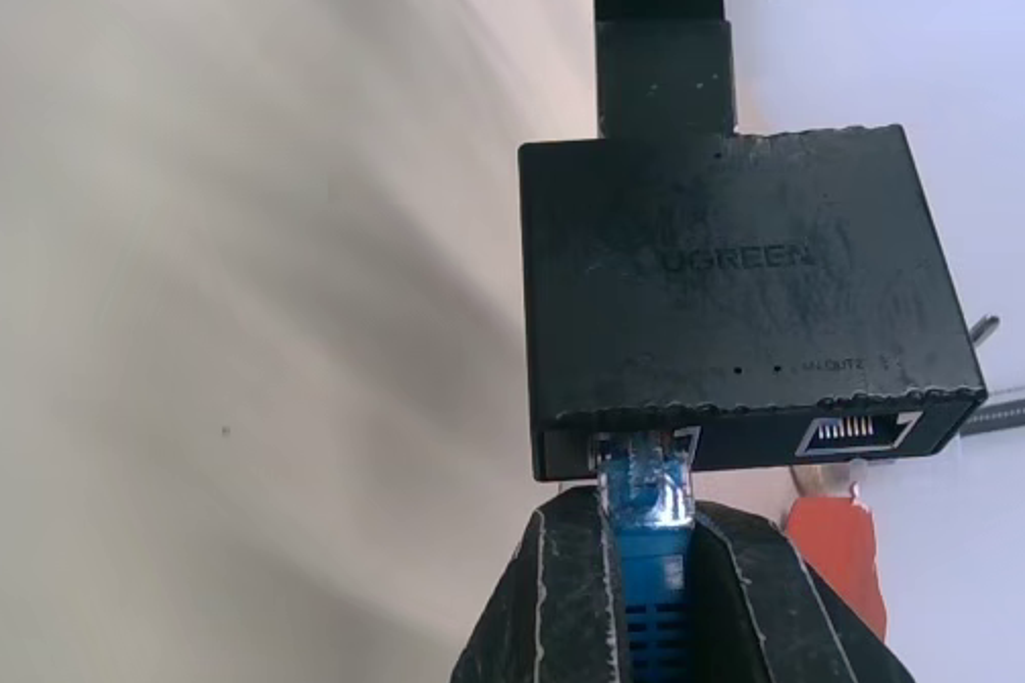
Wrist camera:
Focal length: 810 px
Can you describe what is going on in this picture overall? A dark gripper is holding a blue cable whose clear plug is at one of the ports of a black UGREEN box. A second port beside it is empty, and a black connector is at the box's far side. The background is pale and blurry, with a reddish-orange object partly visible behind the gripper.
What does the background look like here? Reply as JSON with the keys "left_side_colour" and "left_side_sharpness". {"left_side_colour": "beige-grey", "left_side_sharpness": "blurry"}
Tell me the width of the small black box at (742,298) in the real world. 0.056 meters.
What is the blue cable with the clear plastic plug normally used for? It is normally used to connect devices to a wired network.
